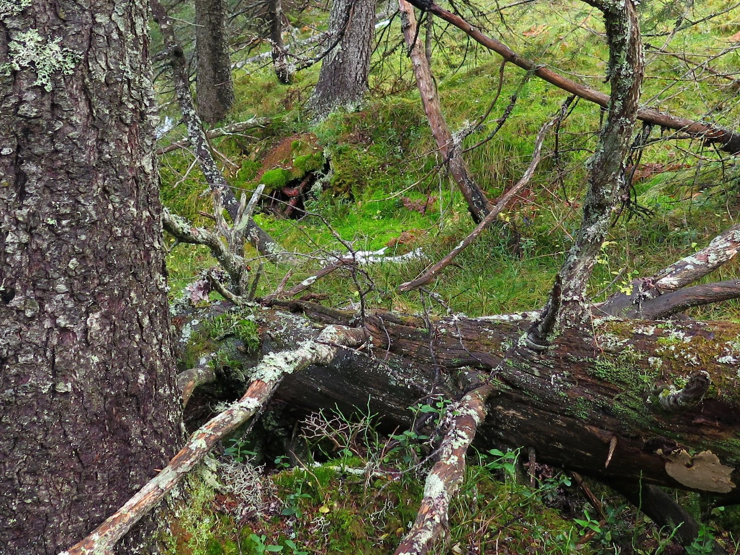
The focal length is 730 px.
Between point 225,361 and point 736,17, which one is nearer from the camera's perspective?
point 225,361

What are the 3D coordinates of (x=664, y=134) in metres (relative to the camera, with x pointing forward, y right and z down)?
(5.64, 2.35, -1.14)

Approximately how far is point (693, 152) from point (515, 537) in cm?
435

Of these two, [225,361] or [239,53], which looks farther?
[239,53]

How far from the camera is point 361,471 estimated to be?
9.28 ft

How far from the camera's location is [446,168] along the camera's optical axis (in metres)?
6.08

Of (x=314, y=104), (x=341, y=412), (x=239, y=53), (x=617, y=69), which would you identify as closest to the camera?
(x=617, y=69)

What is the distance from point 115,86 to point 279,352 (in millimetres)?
1396

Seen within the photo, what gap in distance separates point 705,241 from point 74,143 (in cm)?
454

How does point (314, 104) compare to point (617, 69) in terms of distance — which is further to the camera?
point (314, 104)

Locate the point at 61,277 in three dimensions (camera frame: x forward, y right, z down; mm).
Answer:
(2219, -917, 0)

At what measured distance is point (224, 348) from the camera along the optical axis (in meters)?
3.68

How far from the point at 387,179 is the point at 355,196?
40 centimetres

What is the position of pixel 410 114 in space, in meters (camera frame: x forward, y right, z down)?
(8.62, 0.49, -1.94)

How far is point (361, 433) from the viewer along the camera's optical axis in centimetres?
339

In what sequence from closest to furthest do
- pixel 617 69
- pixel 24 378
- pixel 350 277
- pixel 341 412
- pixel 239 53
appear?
pixel 24 378
pixel 617 69
pixel 341 412
pixel 350 277
pixel 239 53

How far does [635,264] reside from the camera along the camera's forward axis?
5141mm

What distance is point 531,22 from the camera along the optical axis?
38.5 feet

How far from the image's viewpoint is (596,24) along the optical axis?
10.1 meters

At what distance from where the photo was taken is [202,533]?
8.44ft

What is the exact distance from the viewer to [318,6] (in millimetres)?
9243

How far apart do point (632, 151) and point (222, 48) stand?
7199 mm

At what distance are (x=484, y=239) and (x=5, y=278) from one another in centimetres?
427
